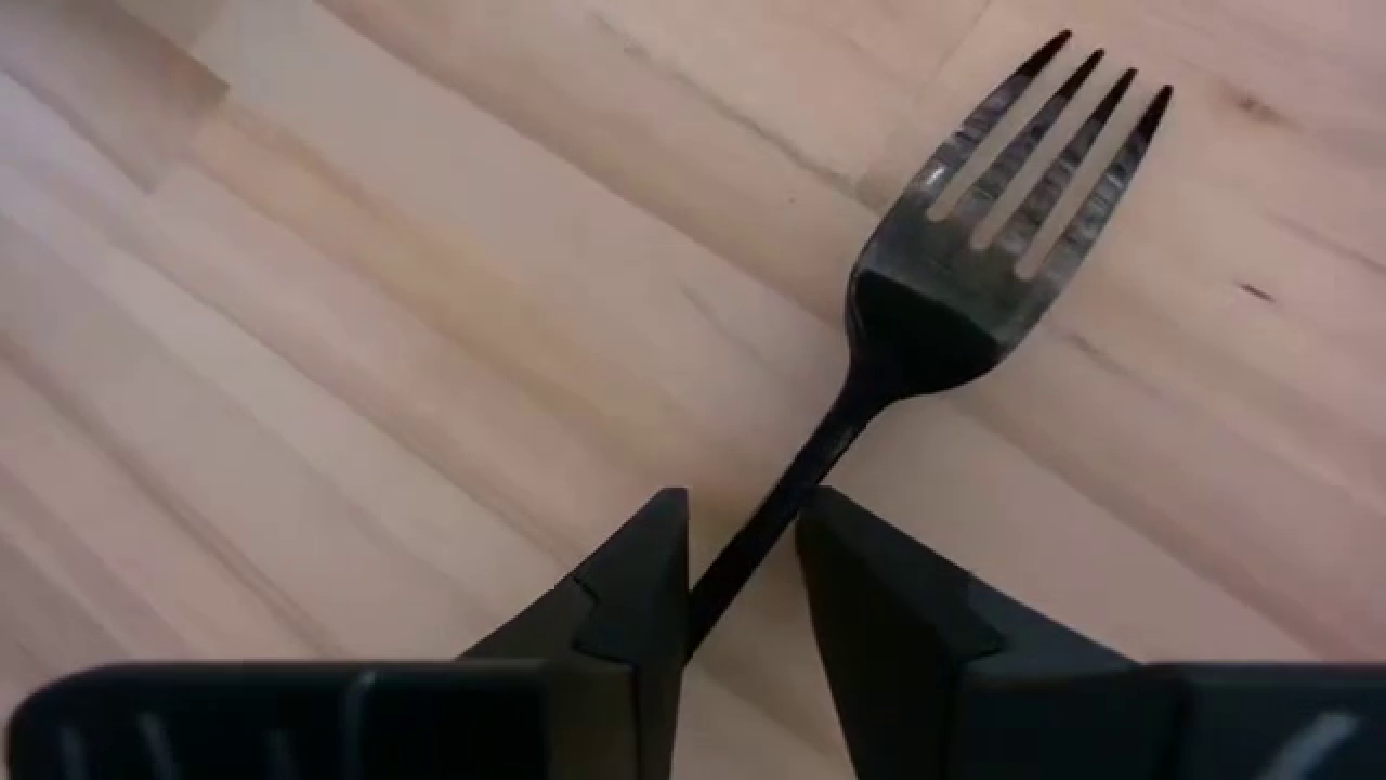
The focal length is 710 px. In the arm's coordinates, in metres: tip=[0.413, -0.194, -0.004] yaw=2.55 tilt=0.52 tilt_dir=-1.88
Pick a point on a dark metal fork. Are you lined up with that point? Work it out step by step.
Dark metal fork: pixel (932, 295)
Going straight down, the gripper lands at: (755, 513)
Gap right in the picture ≈ 0.024 m
Gap up in the picture ≈ 0.028 m
Picture right, in the arm's axes = (cos(yaw), sin(yaw)) = (cos(2.55), sin(2.55)) = (-0.830, 0.558)
Picture up, in the arm's axes = (-sin(yaw), cos(yaw)) = (-0.558, -0.830)
Move = gap right · picture right + gap up · picture up = 0.024 · (-0.830, 0.558) + 0.028 · (-0.558, -0.830) = (-0.036, -0.010) m
Target = tip + move = (0.413, -0.194) + (-0.036, -0.010) = (0.377, -0.204) m
Length of the move = √((-0.036)² + (-0.010)²) = 0.037 m
Lined up (within 0.02 m)? 0.037 ≥ 0.02, so no
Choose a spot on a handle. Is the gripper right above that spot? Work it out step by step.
Handle: pixel (737, 568)
Going straight down, the gripper lands at: (755, 513)
Gap right in the picture ≈ -0.002 m
Gap up in the picture ≈ -0.009 m
Picture right, in the arm's axes = (cos(yaw), sin(yaw)) = (cos(2.55), sin(2.55)) = (-0.830, 0.558)
Picture up, in the arm's axes = (-sin(yaw), cos(yaw)) = (-0.558, -0.830)
Move = gap right · picture right + gap up · picture up = -0.002 · (-0.830, 0.558) + (-0.009) · (-0.558, -0.830) = (0.007, 0.006) m
Target = tip + move = (0.413, -0.194) + (0.007, 0.006) = (0.420, -0.188) m
Length of the move = √(0.007² + 0.006²) = 0.009 m
Lined up (within 0.02 m)? 0.009 < 0.02, so yes
